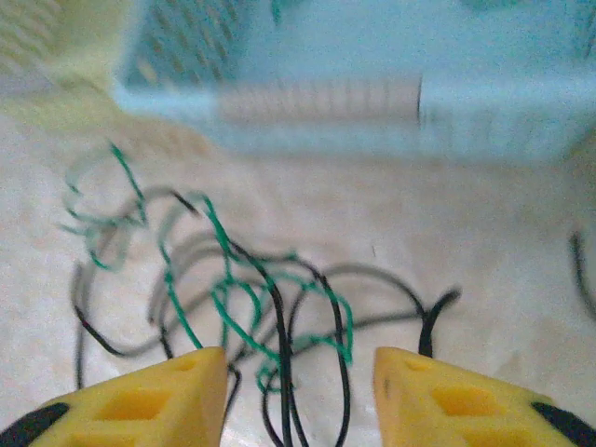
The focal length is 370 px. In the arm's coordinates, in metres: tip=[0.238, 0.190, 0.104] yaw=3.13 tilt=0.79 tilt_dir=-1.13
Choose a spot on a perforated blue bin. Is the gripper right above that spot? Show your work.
Perforated blue bin: at (452, 78)
Spot straight below the gripper: (380, 342)
Error right in the image: about 0.044 m
Error up in the image: about 0.083 m
Image right, in the arm's axes = (cos(yaw), sin(yaw)) = (cos(3.13), sin(3.13)) = (-1.000, 0.012)
Image up, in the arm's axes = (-sin(yaw), cos(yaw)) = (-0.012, -1.000)
Move = error right * image right + error up * image up = 0.044 * (-1.000, 0.012) + 0.083 * (-0.012, -1.000) = (-0.045, -0.082) m
Target = tip + move = (0.238, 0.190) + (-0.045, -0.082) = (0.193, 0.108) m
Length of the move = sqrt((-0.045)^2 + (-0.082)^2) = 0.094 m
Lined up (within 0.02 m)? 0.094 >= 0.02, so no
